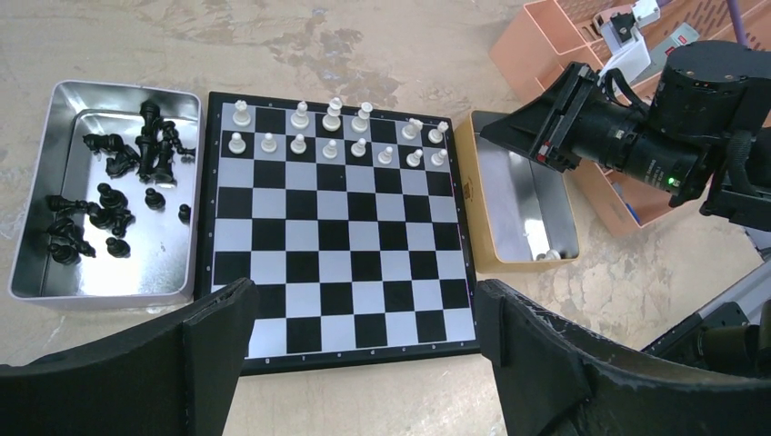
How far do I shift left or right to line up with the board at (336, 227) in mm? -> Left by 47 mm.
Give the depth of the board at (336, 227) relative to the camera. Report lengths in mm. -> About 397 mm.
